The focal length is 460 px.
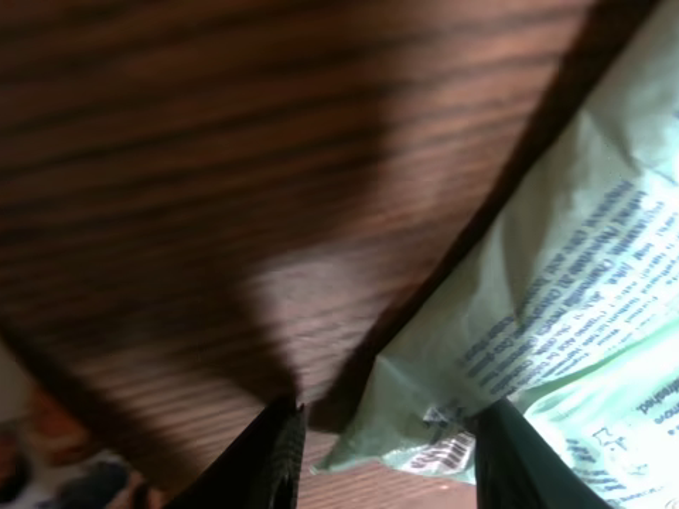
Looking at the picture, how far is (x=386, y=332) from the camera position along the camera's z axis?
3.60 inches

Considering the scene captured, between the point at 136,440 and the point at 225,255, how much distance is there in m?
0.050

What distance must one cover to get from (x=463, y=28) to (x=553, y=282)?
0.133 ft

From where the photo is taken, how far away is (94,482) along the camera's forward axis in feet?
0.273

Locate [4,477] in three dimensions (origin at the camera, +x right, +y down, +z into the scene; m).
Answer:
(-0.050, 0.034, 0.074)

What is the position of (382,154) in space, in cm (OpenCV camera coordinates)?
(0.7, -1.5, 7.1)

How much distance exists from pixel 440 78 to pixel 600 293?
1.66 inches

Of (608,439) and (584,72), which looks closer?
(584,72)

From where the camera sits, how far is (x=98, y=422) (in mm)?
94

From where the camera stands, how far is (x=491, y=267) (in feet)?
0.248

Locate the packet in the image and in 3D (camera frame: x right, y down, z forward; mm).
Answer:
(604,296), at (43, 7, 71)

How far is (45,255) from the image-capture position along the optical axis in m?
0.073

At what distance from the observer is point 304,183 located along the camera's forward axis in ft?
0.236

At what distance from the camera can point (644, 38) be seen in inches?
2.35

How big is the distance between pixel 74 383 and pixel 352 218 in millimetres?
60

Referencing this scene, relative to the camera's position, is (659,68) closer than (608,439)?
Yes

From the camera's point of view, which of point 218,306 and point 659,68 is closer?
point 659,68

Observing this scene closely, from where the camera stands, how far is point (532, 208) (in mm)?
70
